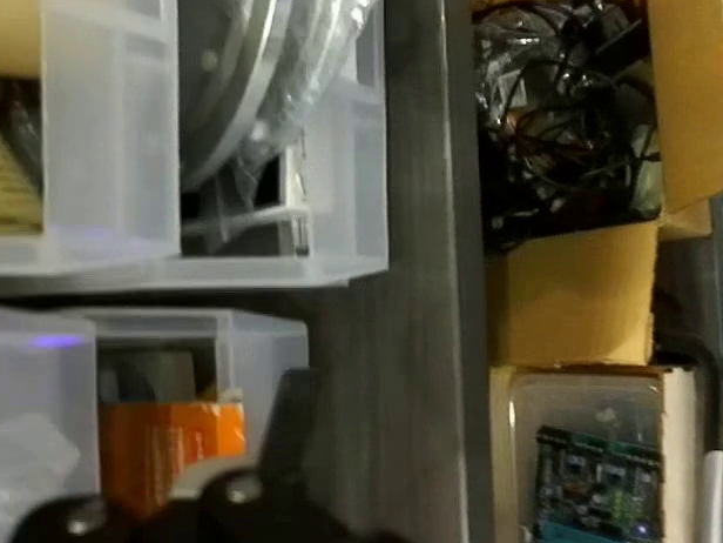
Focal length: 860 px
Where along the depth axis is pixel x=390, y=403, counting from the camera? 414 mm
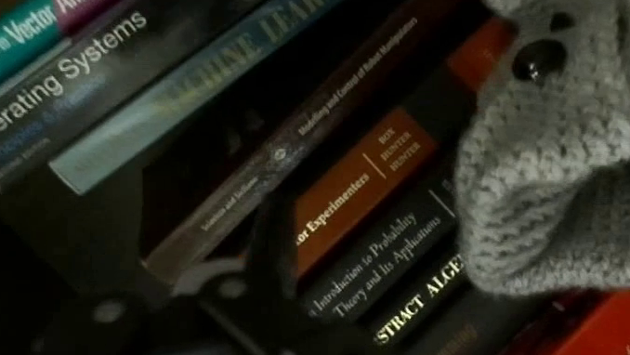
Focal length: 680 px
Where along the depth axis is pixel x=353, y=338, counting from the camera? 95 mm
